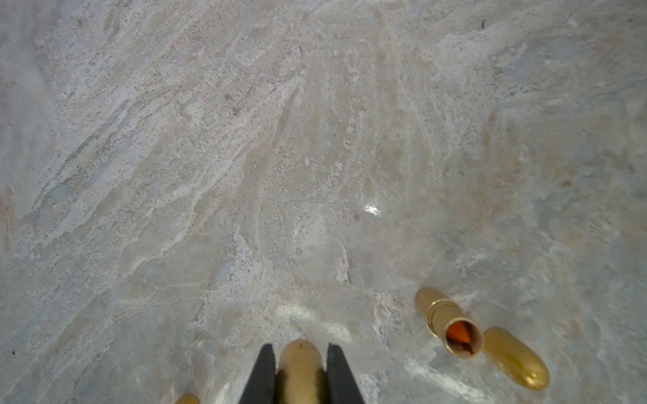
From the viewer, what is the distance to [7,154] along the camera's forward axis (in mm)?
239

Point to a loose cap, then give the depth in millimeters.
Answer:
(516, 364), 144 millimeters

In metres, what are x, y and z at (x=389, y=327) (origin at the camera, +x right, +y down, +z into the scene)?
(0.043, 0.078, 0.184)

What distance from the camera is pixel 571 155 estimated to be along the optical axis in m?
0.178

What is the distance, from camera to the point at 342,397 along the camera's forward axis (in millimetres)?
70

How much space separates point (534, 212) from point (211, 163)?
224 millimetres

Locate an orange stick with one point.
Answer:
(457, 332)

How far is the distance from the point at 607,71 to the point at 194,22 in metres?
0.291

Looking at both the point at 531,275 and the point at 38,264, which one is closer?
the point at 531,275

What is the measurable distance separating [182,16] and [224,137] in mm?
108

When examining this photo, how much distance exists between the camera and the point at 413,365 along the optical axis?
0.591 ft

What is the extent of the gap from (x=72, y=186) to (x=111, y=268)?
0.079 m

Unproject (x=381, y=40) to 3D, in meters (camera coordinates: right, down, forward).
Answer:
(0.041, -0.108, 0.199)

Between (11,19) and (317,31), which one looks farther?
(11,19)

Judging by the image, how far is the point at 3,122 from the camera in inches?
9.53

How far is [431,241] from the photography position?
7.27 inches

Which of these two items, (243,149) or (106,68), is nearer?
(243,149)

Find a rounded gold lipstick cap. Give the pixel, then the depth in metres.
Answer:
[299,364], 0.081 metres

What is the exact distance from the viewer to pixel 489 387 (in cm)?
17.4

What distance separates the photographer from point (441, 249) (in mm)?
184
